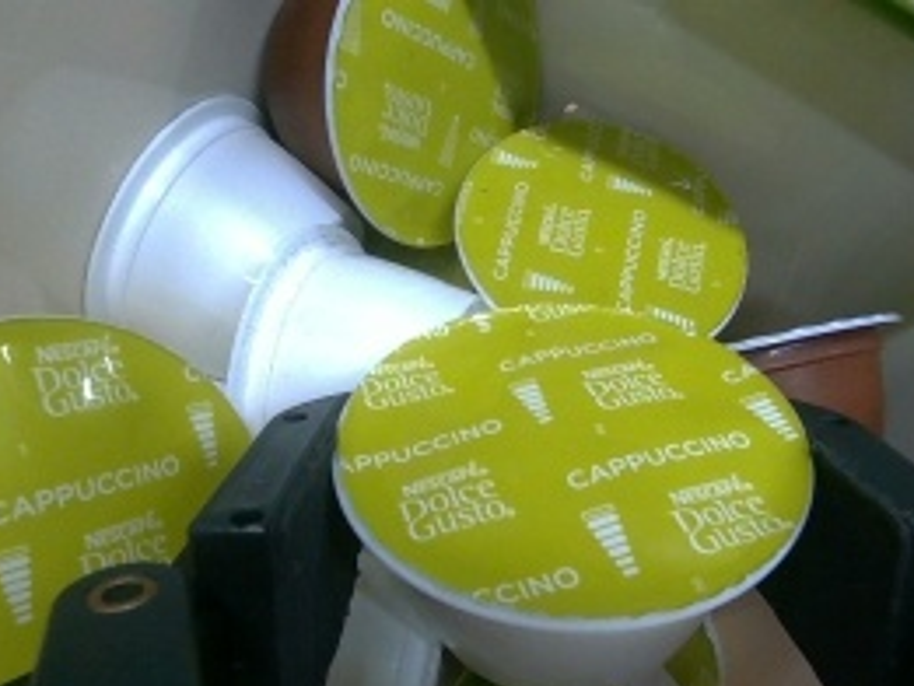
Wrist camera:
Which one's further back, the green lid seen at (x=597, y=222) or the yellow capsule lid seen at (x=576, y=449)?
The green lid.

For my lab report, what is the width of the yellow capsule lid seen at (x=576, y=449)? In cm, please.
4.8 centimeters.

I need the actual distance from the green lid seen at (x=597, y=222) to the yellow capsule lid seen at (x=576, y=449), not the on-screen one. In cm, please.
7.4 centimeters.

